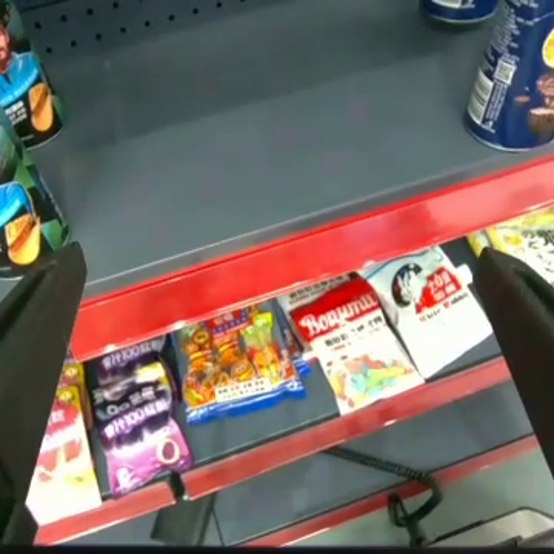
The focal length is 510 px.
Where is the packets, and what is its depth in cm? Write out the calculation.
Location: (347, 333)
Endpoints: (326, 291), (383, 397)
Apparent size = √((383 − 326)² + (397 − 291)²) = 120 px
Actual size ≈ 16.7 cm
Depth = focal length × actual size ÷ apparent size = 510 × 16.7 ÷ 120 = 71.0 cm
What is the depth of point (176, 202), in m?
0.364
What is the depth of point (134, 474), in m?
0.654
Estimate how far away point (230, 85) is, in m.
0.444
